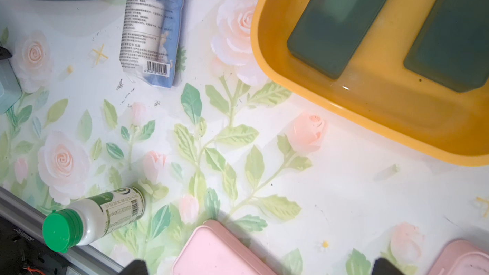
Laterally, the bottle near <95, 215> lies away from the gripper tips by 7.5 inches to the left.
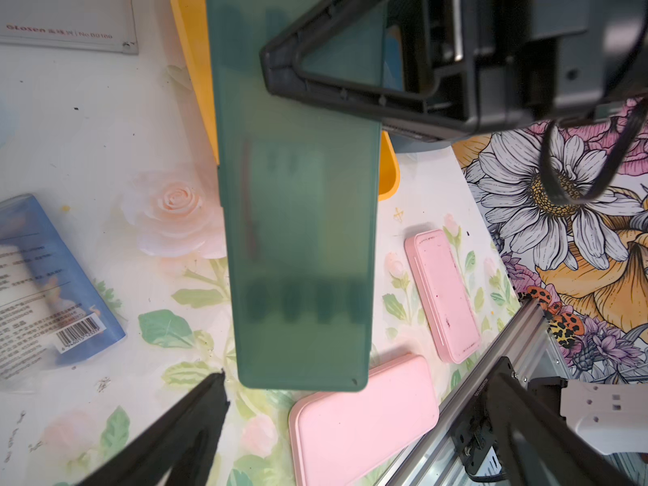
Laterally, the case near <427, 248> lies away from the gripper tips by 4.4 inches to the right.
